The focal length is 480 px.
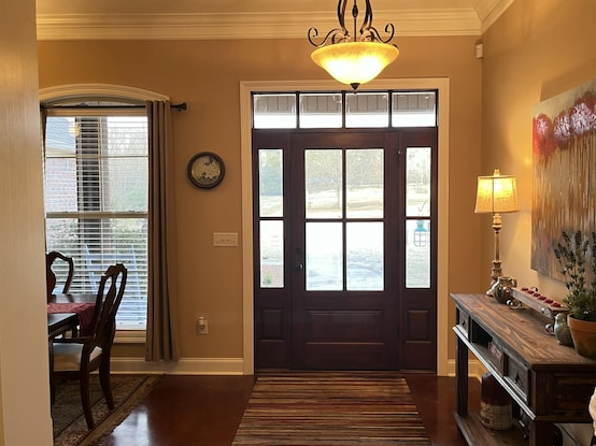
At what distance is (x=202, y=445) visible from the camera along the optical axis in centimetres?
298

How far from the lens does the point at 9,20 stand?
4.37ft

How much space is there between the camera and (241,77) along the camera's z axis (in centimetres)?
404

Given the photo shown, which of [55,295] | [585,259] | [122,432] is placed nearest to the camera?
[585,259]

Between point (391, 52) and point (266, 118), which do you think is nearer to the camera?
point (391, 52)

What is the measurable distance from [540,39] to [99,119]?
3.46 metres

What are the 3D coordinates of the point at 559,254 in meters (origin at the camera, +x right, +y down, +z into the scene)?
(1.12, 0.13, 2.02)

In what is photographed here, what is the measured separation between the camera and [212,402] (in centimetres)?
362

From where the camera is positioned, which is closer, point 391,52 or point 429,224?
point 391,52

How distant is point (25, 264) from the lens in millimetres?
1400

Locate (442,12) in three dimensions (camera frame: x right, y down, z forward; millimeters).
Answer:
(1160, -1689, 3828)

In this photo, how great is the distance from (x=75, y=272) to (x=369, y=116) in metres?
2.91

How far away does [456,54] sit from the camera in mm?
3928

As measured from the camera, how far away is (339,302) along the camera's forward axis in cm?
414

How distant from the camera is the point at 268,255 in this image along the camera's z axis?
4.18 metres

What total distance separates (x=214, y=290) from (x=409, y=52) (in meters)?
2.59

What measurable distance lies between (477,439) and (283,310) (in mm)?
1903

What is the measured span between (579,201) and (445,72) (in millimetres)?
2012

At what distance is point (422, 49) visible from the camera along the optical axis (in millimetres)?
3945

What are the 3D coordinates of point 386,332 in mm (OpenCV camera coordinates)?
(768, 948, 4135)

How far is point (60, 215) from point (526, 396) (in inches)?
153

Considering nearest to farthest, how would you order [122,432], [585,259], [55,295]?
[585,259]
[122,432]
[55,295]

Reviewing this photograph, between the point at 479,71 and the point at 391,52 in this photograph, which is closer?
the point at 391,52
